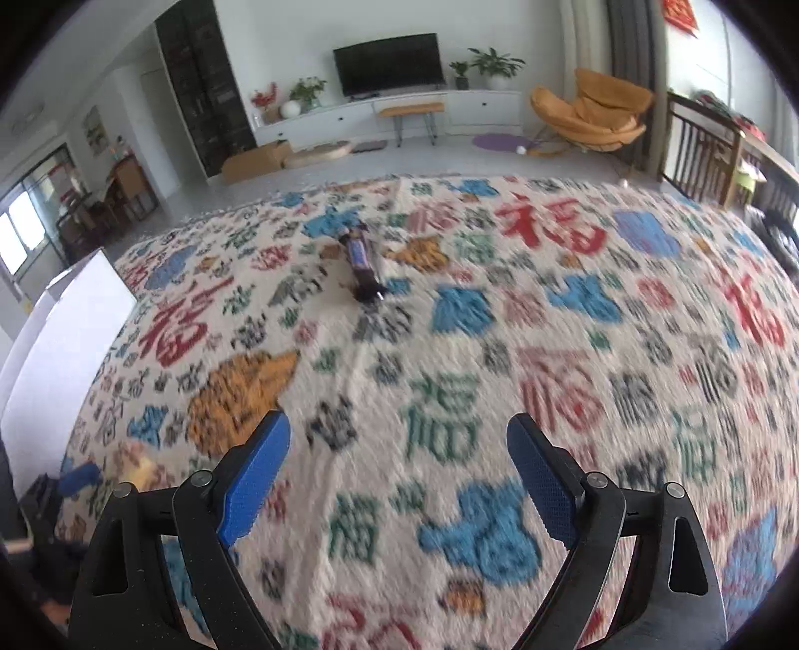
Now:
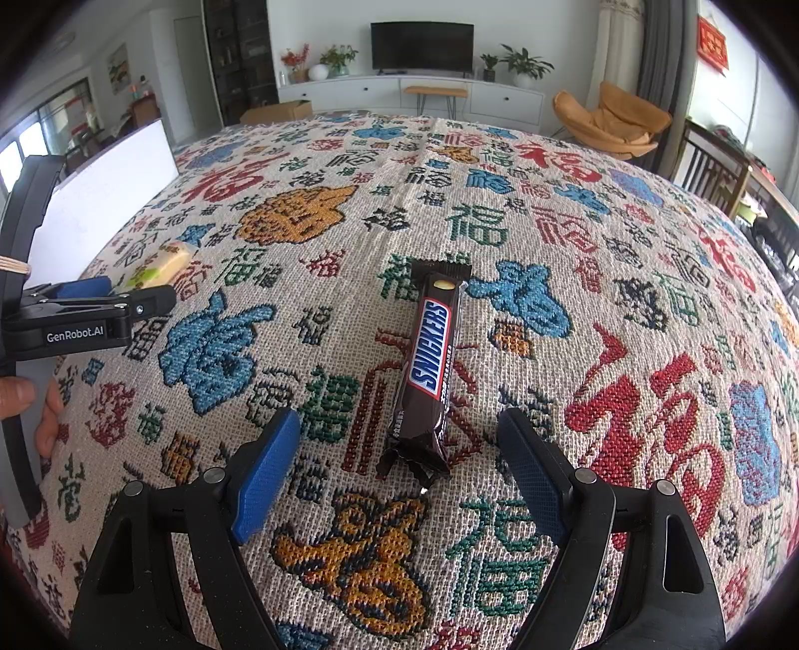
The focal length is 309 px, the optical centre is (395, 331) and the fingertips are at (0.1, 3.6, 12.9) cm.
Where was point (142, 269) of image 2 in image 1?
[118, 461]
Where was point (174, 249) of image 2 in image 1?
[135, 459]
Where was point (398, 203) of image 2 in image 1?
[343, 389]
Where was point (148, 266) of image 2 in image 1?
[121, 463]
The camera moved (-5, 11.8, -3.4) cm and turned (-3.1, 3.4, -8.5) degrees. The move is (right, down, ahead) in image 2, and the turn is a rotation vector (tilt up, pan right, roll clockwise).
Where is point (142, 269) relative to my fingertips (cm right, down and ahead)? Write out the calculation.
Same point in image 1: (118, 461)
Lens distortion: too large to triangulate
Depth by eye ≈ 16.7 cm
Right of the camera ≈ -18.6 cm
Down from the camera ≈ -4.5 cm
Offset = (right, down, depth) - fingertips = (-18.6, -4.5, 16.7) - (0.1, 3.6, 12.9) = (-18.7, -8.1, 3.8) cm
If I closed now, would that point be between the fingertips? no
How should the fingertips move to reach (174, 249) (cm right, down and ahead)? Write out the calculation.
Same point in image 1: (135, 459)
Lens distortion: too large to triangulate
Depth by eye ≈ 18.0 cm
Right of the camera ≈ -16.4 cm
Down from the camera ≈ -6.1 cm
Offset = (right, down, depth) - fingertips = (-16.4, -6.1, 18.0) - (0.1, 3.6, 12.9) = (-16.5, -9.7, 5.1) cm
If I closed now, would that point be between the fingertips? no
